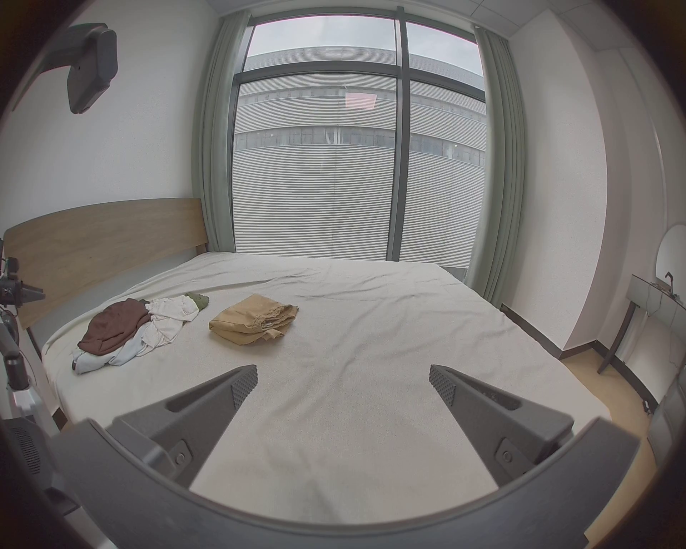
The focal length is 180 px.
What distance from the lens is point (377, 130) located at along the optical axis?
1.24 m

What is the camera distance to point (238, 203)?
4.620 feet

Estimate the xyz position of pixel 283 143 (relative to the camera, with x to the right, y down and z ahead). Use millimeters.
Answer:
(-474, -1060, 1271)

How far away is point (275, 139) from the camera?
1.25 metres

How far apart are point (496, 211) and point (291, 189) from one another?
64.91 inches

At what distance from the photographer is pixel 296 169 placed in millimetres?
1339

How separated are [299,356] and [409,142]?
1.51m

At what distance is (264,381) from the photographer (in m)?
0.37

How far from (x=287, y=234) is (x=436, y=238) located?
1223mm

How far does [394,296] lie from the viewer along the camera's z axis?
0.82m

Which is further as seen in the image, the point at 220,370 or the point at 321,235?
the point at 321,235

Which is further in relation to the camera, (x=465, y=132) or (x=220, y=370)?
(x=465, y=132)

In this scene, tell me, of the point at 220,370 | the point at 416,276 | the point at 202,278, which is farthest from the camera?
the point at 416,276

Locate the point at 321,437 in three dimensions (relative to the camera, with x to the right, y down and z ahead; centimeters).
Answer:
(-3.7, 28.5, 26.1)

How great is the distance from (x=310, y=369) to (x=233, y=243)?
4.660 ft

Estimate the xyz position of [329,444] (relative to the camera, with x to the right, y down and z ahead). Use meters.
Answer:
(-0.023, 0.290, 0.250)

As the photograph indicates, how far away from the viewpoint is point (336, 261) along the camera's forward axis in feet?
4.41

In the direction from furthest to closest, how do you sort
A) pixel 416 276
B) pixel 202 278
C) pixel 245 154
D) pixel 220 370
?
pixel 245 154
pixel 416 276
pixel 202 278
pixel 220 370

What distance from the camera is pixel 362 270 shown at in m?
1.16

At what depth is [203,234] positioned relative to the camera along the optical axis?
134.9 cm

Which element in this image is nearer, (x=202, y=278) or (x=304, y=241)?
(x=202, y=278)

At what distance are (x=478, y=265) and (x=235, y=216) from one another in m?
2.09

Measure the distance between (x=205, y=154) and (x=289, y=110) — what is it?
767 mm
